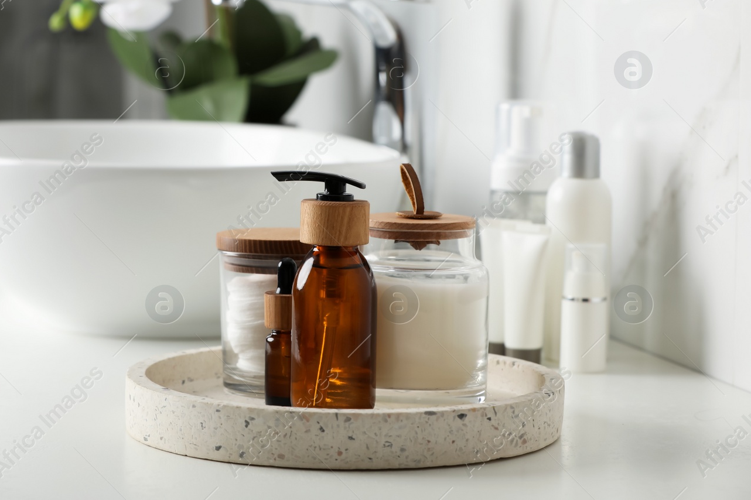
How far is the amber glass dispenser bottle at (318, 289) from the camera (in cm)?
140.0
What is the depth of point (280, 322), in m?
1.429
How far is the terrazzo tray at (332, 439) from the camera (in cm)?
137.3
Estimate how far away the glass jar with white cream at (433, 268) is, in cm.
142.2
